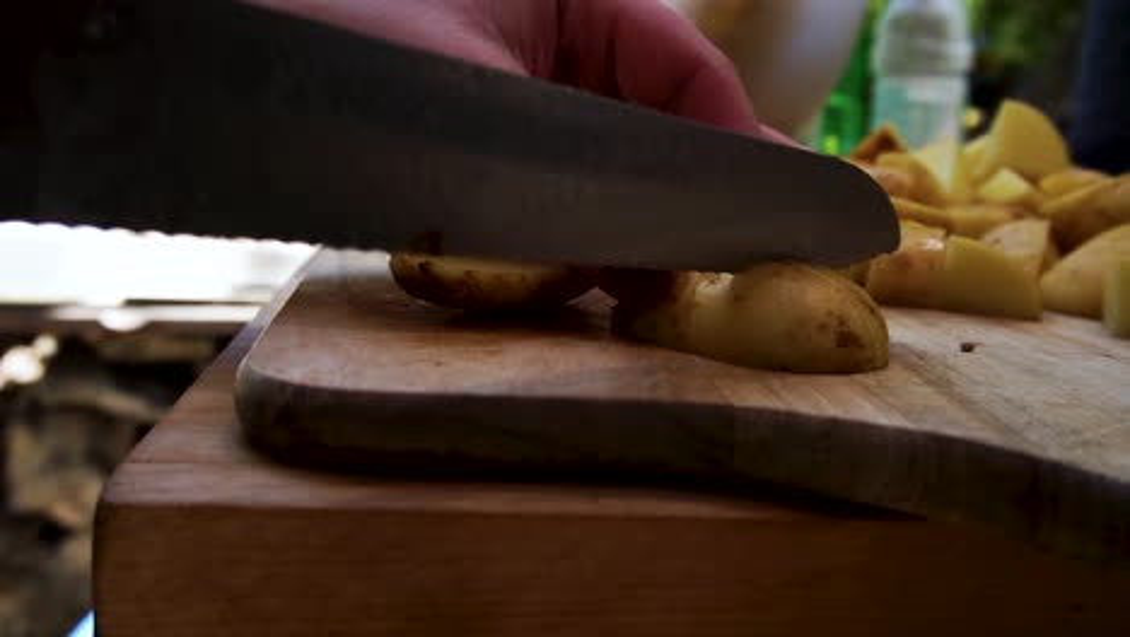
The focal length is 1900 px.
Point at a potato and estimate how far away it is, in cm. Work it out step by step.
Pixel: (766, 319)
Endpoints: (614, 310), (887, 331)
Apparent size = √((887 - 614)² + (331 - 310)²) = 274 px
Physical size ≈ 6.5 cm
Depth = focal length × physical size / apparent size = 1900 × 6.5 / 274 = 45.1 cm
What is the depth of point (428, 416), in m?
0.40
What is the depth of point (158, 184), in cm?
39.3
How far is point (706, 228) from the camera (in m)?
0.45
